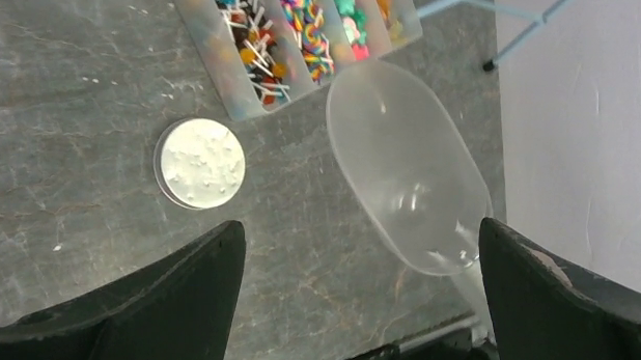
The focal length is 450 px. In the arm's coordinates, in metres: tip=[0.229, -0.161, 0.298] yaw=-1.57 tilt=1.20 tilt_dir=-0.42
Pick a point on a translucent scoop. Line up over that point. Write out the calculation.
Translucent scoop: at (406, 162)
Where the gripper would land: (93, 232)
Offset right in the picture ≈ 0.048 m
Offset up in the picture ≈ 0.029 m
Picture right, in the arm's axes = (cos(yaw), sin(yaw)) = (cos(-1.57), sin(-1.57)) = (0.001, -1.000)
Picture up, in the arm's axes = (-sin(yaw), cos(yaw)) = (1.000, 0.001)
Move = offset right × picture right + offset up × picture up = 0.048 × (0.001, -1.000) + 0.029 × (1.000, 0.001) = (0.029, -0.048) m
Target = tip + move = (0.229, -0.161) + (0.029, -0.048) = (0.258, -0.209) m
Distance to move = √(0.029² + (-0.048)²) = 0.056 m
Lined up before moving (within 0.02 m)? 0.056 ≥ 0.02, so no
